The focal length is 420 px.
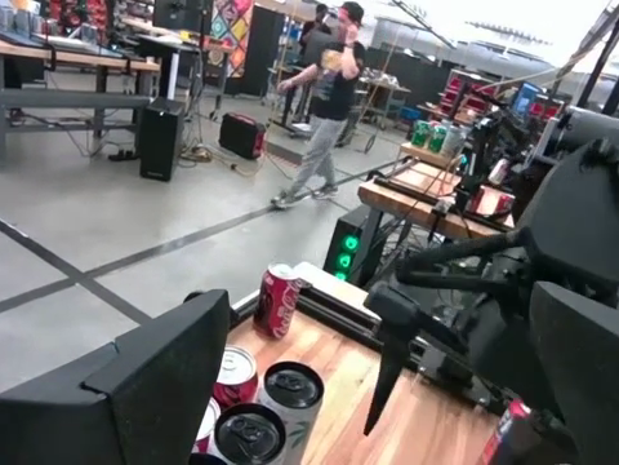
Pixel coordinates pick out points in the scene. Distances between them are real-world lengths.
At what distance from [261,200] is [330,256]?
4.643 feet

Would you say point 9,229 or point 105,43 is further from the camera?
point 105,43

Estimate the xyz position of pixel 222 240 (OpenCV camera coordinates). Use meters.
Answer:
(-0.591, 0.057, 2.892)

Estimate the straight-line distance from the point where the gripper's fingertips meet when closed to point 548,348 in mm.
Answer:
43

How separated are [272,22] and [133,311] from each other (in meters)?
4.598

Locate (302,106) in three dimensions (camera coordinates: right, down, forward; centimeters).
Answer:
(-9.2, -177.2, 590.9)

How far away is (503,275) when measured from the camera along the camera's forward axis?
261 millimetres

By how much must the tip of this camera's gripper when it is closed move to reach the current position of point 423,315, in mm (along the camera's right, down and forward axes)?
(63, 37, 174)

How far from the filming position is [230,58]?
5458 millimetres

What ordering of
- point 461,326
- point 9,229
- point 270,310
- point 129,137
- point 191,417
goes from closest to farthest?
1. point 191,417
2. point 461,326
3. point 270,310
4. point 9,229
5. point 129,137

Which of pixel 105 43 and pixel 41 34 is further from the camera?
pixel 105 43

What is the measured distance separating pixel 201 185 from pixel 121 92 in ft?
3.337

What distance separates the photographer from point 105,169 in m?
3.488

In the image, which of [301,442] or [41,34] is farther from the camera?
[41,34]

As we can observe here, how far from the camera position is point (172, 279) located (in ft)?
7.662

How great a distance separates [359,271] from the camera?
224.0cm

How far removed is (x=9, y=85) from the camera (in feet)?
9.630

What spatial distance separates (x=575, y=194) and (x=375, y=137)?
5996 millimetres

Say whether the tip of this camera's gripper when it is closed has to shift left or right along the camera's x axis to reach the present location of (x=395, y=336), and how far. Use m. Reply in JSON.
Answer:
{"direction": "right", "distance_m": 0.042}

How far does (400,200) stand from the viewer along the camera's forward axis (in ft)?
5.762

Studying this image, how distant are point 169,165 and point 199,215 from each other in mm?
695

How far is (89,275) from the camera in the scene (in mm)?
2190

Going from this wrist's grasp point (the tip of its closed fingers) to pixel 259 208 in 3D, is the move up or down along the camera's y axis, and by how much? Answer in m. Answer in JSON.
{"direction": "up", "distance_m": 0.222}

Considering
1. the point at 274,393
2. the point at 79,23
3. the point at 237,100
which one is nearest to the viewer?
the point at 274,393

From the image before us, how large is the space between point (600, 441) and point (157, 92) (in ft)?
13.956

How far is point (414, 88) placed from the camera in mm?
5292

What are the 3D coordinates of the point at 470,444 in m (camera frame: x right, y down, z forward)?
(0.243, 0.320, 0.612)
